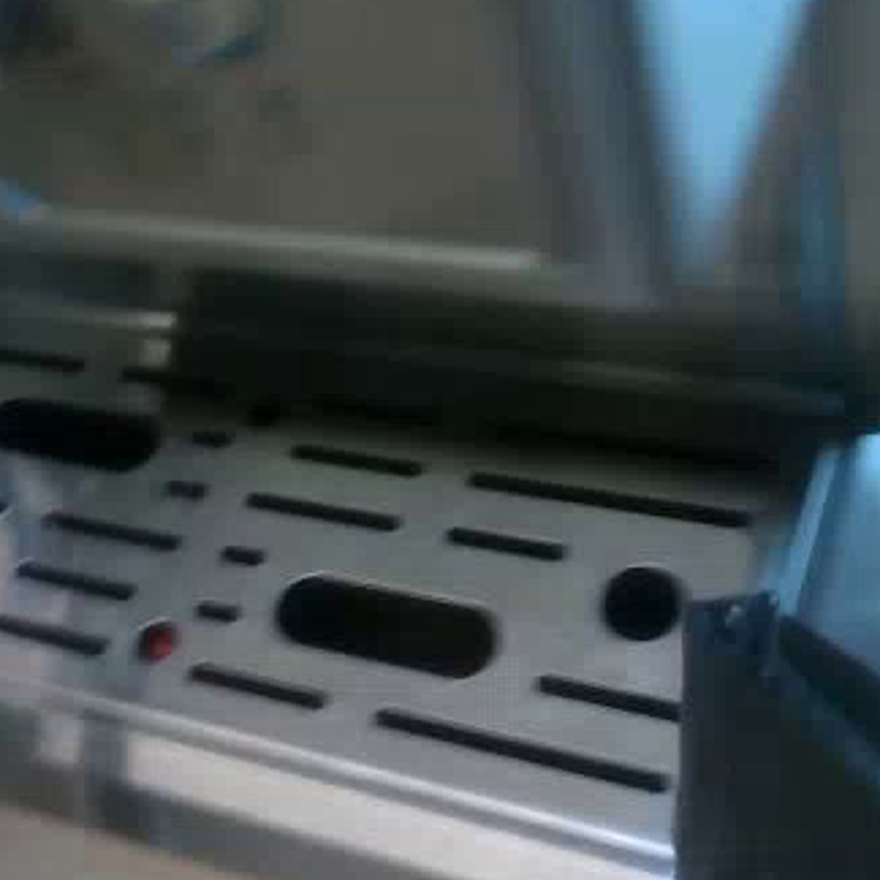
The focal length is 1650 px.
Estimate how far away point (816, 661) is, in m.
0.101
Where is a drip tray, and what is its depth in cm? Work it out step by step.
Position in the image: (150, 596)
Opposite edges: (164, 842), (268, 395)
Apparent size = √((268 - 164)² + (842 - 395)²) = 459 px
Physical size ≈ 11.7 cm
Distance from the camera = focal length × physical size / apparent size = 1650 × 11.7 / 459 = 42.1 cm
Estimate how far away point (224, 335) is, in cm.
46.0
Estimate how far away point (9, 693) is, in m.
0.414
